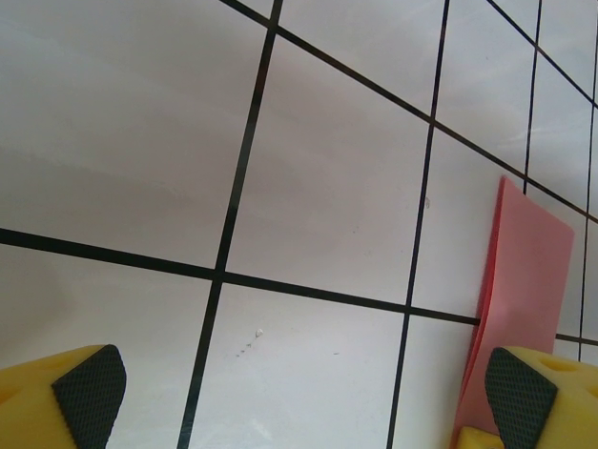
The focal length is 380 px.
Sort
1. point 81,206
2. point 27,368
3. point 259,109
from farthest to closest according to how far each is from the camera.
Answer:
point 259,109 → point 81,206 → point 27,368

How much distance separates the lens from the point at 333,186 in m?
0.163

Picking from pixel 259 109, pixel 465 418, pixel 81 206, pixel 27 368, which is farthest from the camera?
pixel 465 418

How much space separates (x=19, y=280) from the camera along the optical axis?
10.2 cm

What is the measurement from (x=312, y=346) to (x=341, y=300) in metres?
0.023

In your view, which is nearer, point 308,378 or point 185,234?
point 185,234

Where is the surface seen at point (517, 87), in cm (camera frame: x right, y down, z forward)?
(14.7, -9.3, 25.2)

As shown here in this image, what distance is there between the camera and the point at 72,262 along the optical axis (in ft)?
0.359

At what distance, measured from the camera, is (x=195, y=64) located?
0.433 ft

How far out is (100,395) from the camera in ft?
0.282

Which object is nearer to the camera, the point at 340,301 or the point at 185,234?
the point at 185,234

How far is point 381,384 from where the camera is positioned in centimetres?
17.3

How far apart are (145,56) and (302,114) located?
0.062 metres

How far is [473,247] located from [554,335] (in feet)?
0.380

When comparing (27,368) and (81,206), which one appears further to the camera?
(81,206)

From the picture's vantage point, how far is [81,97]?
112 millimetres

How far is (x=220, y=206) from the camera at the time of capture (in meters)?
0.135

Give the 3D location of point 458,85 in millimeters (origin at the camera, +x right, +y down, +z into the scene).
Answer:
(92, -80, 216)

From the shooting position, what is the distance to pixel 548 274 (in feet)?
0.870

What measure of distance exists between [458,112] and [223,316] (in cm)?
17.3

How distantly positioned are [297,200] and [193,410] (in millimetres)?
85

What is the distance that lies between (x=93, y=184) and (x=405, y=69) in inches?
6.13

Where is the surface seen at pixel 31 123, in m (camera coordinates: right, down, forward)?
(-0.075, -0.028, 0.105)
